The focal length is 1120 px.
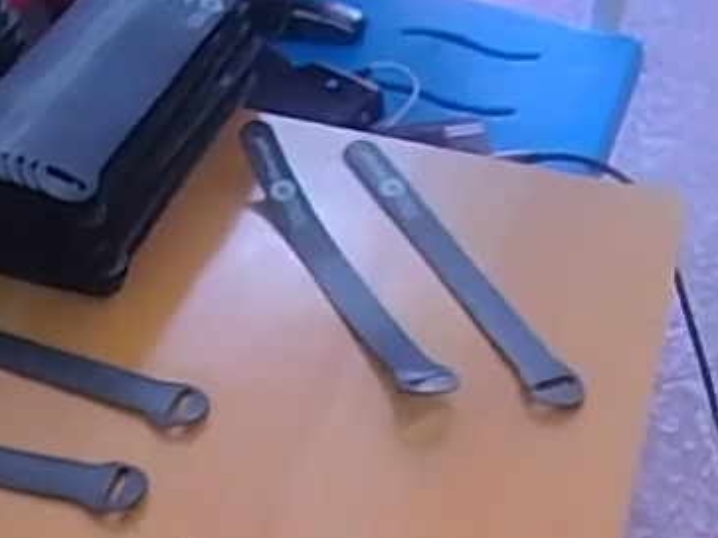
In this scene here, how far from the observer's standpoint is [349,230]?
1.864 ft

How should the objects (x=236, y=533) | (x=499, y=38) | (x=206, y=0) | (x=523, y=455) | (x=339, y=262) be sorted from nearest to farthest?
(x=236, y=533) → (x=523, y=455) → (x=339, y=262) → (x=206, y=0) → (x=499, y=38)

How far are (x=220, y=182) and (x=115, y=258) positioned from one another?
8.5 cm

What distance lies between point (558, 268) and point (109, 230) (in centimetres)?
22.4

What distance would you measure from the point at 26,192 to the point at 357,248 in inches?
6.48

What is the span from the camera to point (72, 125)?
0.500m

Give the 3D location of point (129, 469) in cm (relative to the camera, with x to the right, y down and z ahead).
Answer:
(-9.7, 8.5, 46.6)

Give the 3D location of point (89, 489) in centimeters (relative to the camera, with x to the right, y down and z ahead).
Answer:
(-11.3, 9.3, 46.1)

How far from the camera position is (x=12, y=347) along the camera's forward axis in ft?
1.698

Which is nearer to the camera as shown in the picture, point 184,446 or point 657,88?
point 184,446

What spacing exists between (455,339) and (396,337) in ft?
0.094

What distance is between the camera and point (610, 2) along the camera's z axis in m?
0.974

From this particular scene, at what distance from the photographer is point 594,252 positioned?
0.583 metres

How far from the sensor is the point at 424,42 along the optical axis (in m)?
0.922

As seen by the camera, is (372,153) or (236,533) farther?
(372,153)

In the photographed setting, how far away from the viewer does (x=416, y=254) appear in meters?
0.566

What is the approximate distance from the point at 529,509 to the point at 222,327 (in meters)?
0.158

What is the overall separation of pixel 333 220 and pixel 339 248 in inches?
0.75

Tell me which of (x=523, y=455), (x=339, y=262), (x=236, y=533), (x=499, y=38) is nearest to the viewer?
(x=236, y=533)

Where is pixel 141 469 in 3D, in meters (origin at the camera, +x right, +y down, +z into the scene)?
(-0.092, 0.085, 0.468)

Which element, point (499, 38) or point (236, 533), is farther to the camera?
point (499, 38)

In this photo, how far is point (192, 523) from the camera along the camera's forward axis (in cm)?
44.8

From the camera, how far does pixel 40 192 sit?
1.609 feet
